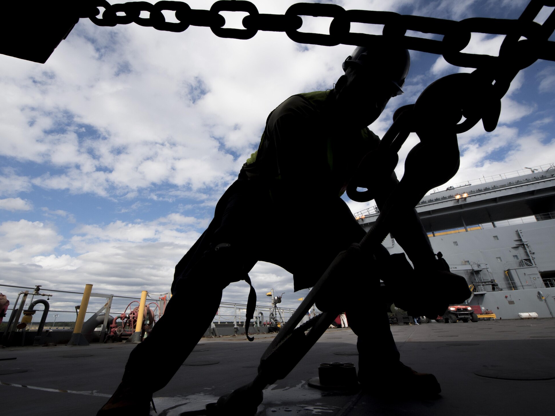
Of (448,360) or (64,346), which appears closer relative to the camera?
(448,360)

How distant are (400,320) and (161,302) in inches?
581

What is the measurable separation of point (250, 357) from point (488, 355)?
7.09ft

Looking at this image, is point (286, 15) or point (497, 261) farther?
point (497, 261)

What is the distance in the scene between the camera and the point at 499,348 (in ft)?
8.84

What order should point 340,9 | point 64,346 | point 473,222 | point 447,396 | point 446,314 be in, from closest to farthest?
point 340,9
point 447,396
point 64,346
point 446,314
point 473,222

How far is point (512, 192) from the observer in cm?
1960

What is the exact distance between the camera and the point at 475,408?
0.93 meters

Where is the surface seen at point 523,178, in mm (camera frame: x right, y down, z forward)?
(20269, -2455, 21906)

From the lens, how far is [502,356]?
2.12 metres

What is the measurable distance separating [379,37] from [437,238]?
22.7m

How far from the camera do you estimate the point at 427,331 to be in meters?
7.34

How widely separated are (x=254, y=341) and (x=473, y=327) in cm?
725

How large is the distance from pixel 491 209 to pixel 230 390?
86.6 ft

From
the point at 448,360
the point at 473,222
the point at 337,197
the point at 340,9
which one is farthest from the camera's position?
the point at 473,222

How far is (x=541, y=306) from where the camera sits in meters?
16.1

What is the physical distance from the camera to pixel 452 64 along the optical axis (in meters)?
0.81

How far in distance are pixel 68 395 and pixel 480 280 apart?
2270cm

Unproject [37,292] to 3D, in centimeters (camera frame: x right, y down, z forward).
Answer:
(-668, 235, 759)

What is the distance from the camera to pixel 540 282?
16.6 m

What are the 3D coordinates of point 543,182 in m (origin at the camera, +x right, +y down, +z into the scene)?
(19.05, -1.87, 19.02)

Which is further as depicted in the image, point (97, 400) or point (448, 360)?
point (448, 360)

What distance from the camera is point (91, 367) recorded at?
2.48 metres
